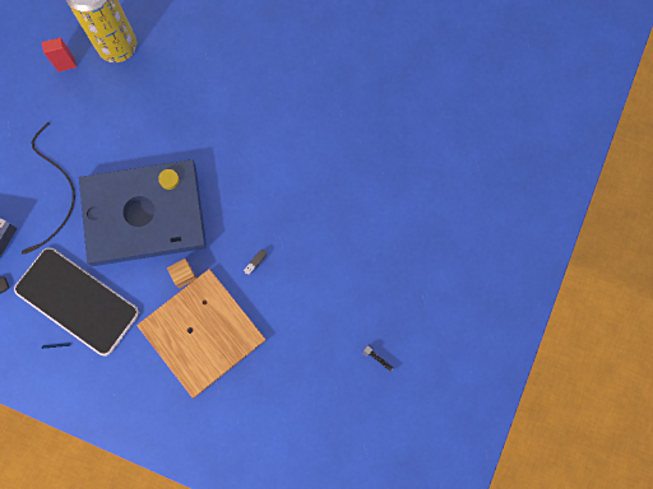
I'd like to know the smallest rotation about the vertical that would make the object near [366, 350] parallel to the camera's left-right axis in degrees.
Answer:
Approx. 39°
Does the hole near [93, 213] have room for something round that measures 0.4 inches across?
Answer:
Yes
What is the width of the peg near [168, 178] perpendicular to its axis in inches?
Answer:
Approx. 0.9 inches
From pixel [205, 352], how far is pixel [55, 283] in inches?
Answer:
Approx. 7.9 inches
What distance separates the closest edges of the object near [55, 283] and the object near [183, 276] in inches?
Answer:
Approx. 2.1 inches
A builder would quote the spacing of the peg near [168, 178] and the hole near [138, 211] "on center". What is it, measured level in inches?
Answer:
Approx. 2.1 inches
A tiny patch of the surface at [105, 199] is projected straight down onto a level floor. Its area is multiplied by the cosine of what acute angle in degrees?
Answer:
Approx. 0°
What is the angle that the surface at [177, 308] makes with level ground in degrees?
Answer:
Approx. 0°
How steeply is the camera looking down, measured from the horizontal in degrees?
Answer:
Approx. 77°
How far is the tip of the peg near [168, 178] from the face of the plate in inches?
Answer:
Approx. 0.3 inches
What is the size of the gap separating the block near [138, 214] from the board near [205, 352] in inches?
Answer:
Approx. 1.1 inches
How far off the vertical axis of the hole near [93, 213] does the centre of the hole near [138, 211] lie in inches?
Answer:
Approx. 2.1 inches
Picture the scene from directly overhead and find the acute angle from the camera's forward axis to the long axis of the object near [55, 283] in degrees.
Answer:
Approx. 59°
